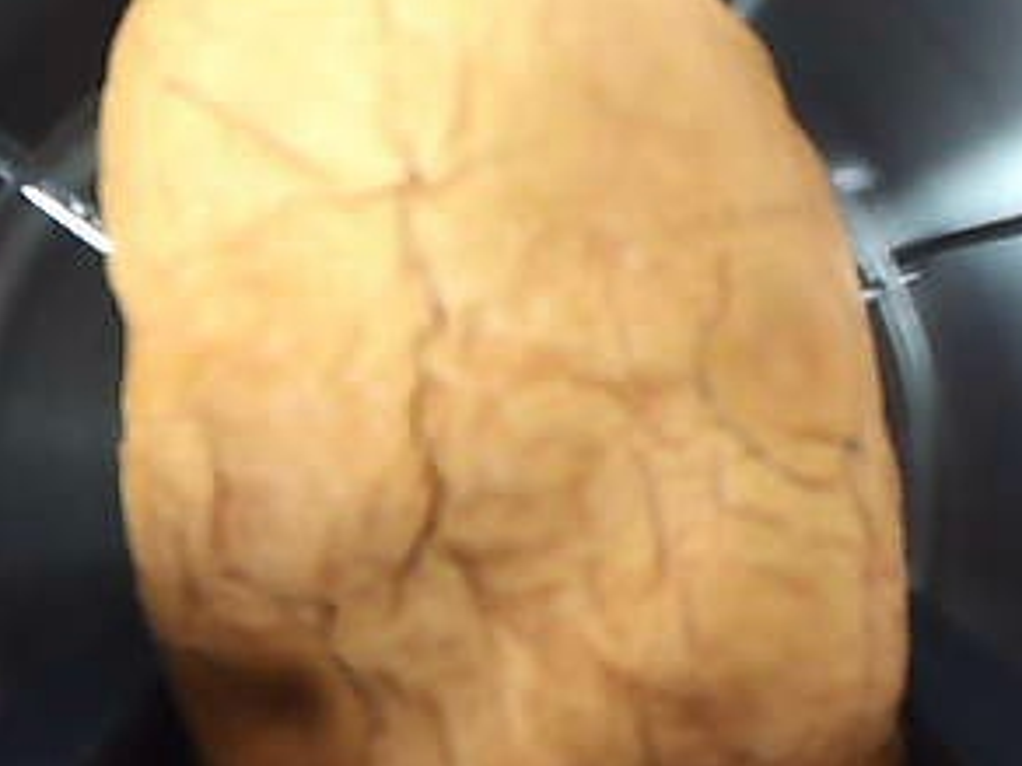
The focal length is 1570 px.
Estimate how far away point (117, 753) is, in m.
0.09
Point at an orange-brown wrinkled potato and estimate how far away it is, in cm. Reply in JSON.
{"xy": [512, 470], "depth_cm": 9.0}
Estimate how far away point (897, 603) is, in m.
0.10
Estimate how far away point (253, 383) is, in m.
0.09
